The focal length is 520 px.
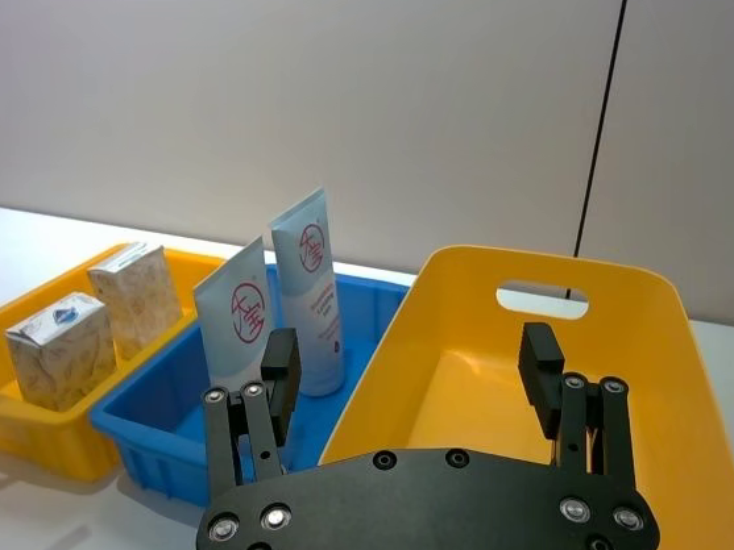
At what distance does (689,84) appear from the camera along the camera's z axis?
476 mm

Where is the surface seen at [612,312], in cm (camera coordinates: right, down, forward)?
(20.7, 3.2, 42.6)

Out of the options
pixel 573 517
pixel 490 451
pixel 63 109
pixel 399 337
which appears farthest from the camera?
pixel 63 109

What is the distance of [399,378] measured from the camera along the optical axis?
378 mm

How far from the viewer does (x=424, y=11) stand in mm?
525

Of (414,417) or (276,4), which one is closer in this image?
(414,417)

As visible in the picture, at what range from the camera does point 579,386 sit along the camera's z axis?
6.03 inches

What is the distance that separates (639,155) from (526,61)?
0.152 metres

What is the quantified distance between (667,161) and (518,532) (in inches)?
20.63

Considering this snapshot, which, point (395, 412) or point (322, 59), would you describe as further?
point (322, 59)

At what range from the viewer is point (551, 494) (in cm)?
11.1

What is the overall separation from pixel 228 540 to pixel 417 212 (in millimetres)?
552

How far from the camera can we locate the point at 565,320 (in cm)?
45.3

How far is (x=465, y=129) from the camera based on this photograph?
1.865 ft

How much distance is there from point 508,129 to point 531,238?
0.132m

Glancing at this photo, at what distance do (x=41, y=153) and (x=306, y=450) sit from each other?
0.688m

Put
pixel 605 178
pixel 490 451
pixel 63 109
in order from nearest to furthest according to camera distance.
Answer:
1. pixel 490 451
2. pixel 605 178
3. pixel 63 109

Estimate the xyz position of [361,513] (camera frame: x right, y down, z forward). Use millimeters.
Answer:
(-1, 52, 112)

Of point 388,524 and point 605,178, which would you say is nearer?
point 388,524

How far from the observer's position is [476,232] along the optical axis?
624 mm

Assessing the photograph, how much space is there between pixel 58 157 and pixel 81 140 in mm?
64

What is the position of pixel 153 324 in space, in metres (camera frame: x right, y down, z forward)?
(-0.203, 0.047, 0.501)

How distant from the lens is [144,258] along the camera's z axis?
1.566 feet
